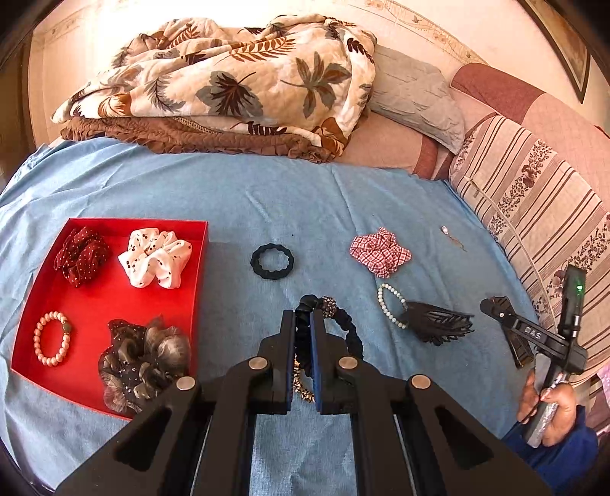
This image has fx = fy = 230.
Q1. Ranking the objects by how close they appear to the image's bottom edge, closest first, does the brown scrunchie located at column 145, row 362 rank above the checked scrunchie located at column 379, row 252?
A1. Yes.

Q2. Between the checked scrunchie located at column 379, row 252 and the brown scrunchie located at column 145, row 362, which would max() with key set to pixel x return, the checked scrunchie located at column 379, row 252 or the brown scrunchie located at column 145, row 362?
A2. The checked scrunchie.

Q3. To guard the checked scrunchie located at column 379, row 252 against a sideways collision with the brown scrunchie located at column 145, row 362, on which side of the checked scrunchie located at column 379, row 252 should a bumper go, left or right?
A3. Left.

